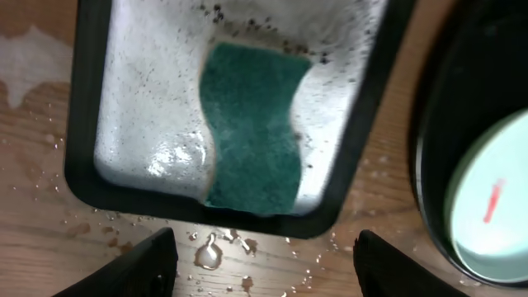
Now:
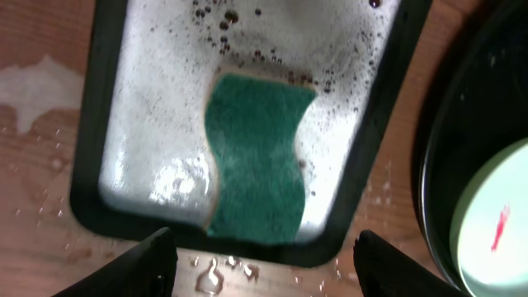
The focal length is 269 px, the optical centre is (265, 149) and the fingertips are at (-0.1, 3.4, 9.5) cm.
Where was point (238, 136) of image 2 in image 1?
[233, 107]
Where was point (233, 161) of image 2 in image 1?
[229, 133]
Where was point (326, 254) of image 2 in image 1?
[322, 225]
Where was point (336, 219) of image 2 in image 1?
[332, 192]
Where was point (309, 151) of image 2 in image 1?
[306, 124]
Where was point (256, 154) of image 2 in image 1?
[252, 125]
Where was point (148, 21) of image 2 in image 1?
out of view
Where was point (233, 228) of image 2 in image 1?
[230, 201]
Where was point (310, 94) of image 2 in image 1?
[306, 63]
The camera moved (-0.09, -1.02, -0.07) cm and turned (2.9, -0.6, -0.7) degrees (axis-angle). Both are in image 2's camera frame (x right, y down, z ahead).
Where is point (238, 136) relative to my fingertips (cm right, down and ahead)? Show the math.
Match in image 1: (233, 107)
Lens distortion: small
With the camera's turn undone = (233, 107) rotated by (-2.9, 0.6, 0.7) degrees = (236, 121)
Shift in y = 121 - 136 = -15 px
Pixels from centre = 121 - 149 = -28 px
Depth = (focal length * move down - pixels from centre * move ahead) / shift = (269 * (-1.02) - (-28) * (-0.07)) / (-15) = (-274.38 - 1.96) / (-15) = -276.34 / (-15) = 18.4 cm
Right of the camera = (x - centre x) * depth / focal length = (238 - 265) * 18.4 / 269 = -1.8 cm
Down from the camera = (y - centre y) * depth / focal length = (136 - 149) * 18.4 / 269 = -0.9 cm
Offset = (right, down, depth) - fingertips = (-1.8, -0.9, 18.4) - (-0.1, 3.4, 9.5) = (-1.7, -4.3, 8.9) cm
Would closing now pinch that exact spot? no
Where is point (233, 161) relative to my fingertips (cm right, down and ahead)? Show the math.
Match in image 1: (229, 133)
Lens distortion: small
With the camera's turn undone = (229, 133) rotated by (-2.9, 0.6, 0.7) degrees = (232, 146)
Shift in y = 146 - 161 = -15 px
Pixels from centre = 146 - 149 = -3 px
Depth = (focal length * move down - pixels from centre * move ahead) / shift = (269 * (-1.02) - (-3) * (-0.07)) / (-15) = (-274.38 - 0.21) / (-15) = -274.59 / (-15) = 18.3 cm
Right of the camera = (x - centre x) * depth / focal length = (233 - 265) * 18.3 / 269 = -2.2 cm
Down from the camera = (y - centre y) * depth / focal length = (161 - 149) * 18.3 / 269 = 0.8 cm
Offset = (right, down, depth) - fingertips = (-2.2, 0.8, 18.3) - (-0.1, 3.4, 9.5) = (-2.1, -2.6, 8.8) cm
Would closing now pinch that exact spot? no
